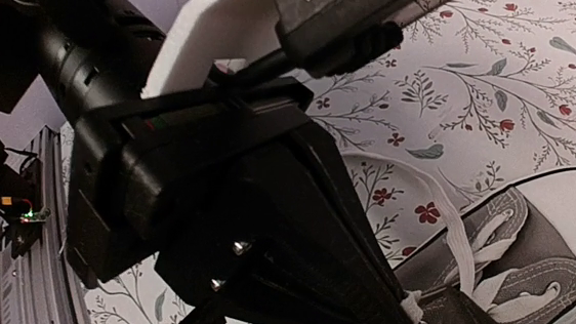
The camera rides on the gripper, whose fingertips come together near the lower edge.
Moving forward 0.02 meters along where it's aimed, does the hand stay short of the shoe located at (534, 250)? yes
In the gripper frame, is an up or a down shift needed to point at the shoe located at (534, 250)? down
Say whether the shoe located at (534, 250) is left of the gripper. no
